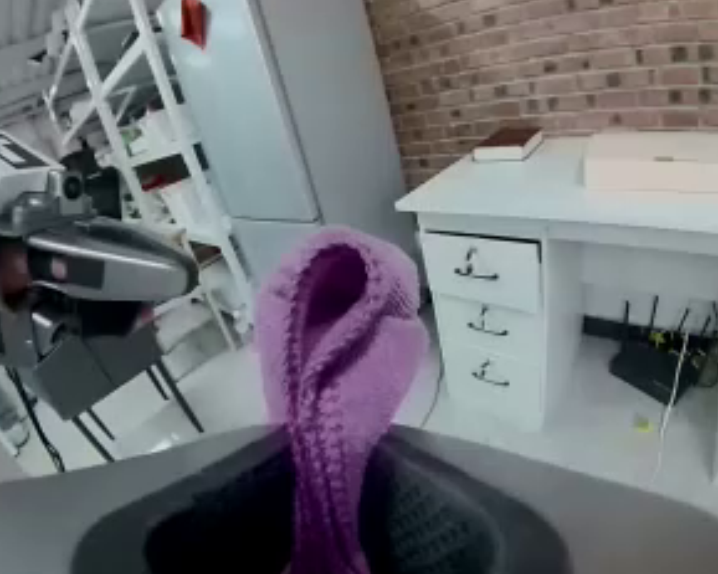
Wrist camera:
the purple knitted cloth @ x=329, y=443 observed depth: 4.0 inches.
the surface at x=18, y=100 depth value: 97.7 inches.
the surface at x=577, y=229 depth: 26.2 inches.
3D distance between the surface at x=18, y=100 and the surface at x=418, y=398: 167.5 inches.
